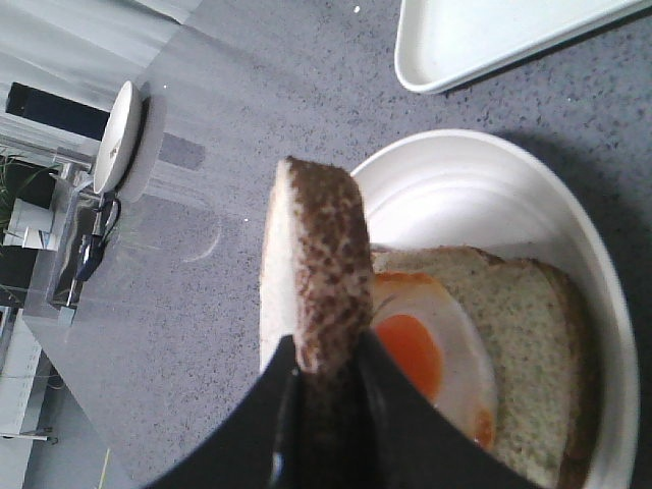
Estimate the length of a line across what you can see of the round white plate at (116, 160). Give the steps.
Actual span ≈ 19.4 cm
Edges: (102, 191), (135, 87)
Span in the image = √((135 - 102)² + (191 - 87)²) = 109 px
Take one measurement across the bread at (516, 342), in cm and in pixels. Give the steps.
Actual span ≈ 8.0 cm
Edges: (454, 246), (589, 455)
Span in the image = √((589 - 454)² + (455 - 246)²) = 249 px
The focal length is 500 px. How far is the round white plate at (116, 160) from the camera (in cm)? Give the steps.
Depth = focal length · actual span / span in the image = 500 · 19.4 / 109 = 89.0 cm
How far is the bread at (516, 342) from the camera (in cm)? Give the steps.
Depth = focal length · actual span / span in the image = 500 · 8.0 / 249 = 16.1 cm
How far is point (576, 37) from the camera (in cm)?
20.3
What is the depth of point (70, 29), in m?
0.924
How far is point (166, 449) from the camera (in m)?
0.438
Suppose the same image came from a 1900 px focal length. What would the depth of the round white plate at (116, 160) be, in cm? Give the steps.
Depth = focal length · actual span / span in the image = 1900 · 19.4 / 109 = 338.2 cm
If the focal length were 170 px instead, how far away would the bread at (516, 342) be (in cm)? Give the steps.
Depth = focal length · actual span / span in the image = 170 · 8.0 / 249 = 5.5 cm
